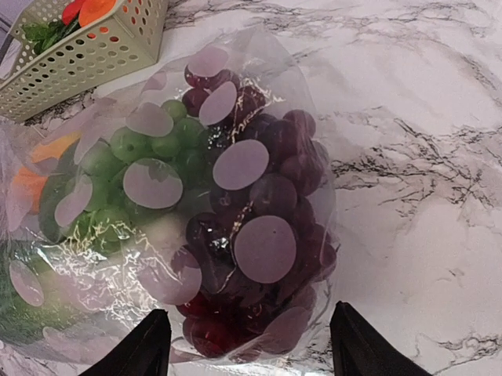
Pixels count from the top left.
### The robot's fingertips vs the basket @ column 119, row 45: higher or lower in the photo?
lower

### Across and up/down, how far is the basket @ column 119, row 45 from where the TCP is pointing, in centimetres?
left by 11.5 / up by 11.1

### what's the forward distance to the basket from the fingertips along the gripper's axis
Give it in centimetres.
17.8

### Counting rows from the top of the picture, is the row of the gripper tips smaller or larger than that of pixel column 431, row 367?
smaller

